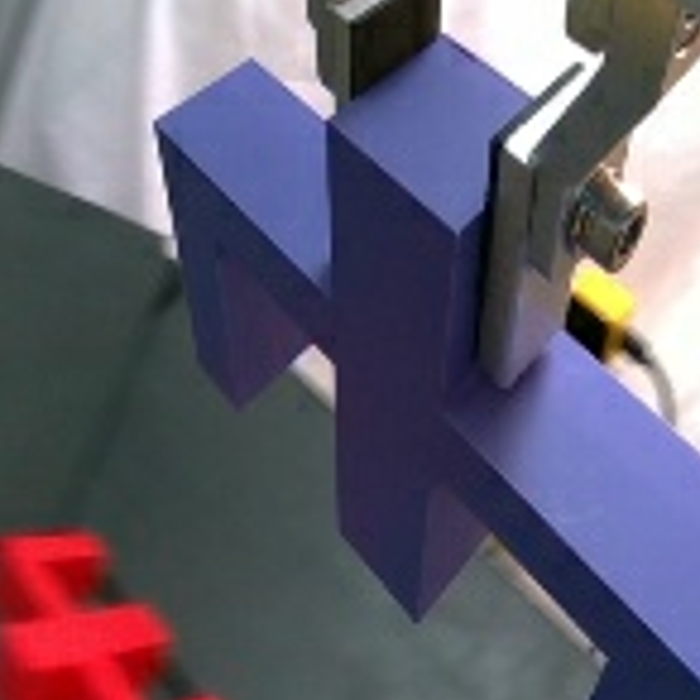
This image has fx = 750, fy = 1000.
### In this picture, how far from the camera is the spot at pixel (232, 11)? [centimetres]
Around 75.2 cm.

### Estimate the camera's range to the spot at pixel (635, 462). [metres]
Around 0.135 m.

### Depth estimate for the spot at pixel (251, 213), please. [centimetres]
Around 17.0 cm.

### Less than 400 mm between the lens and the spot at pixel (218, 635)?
No.

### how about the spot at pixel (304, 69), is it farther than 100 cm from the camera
No.

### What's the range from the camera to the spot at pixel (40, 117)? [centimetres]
Around 89.6 cm.

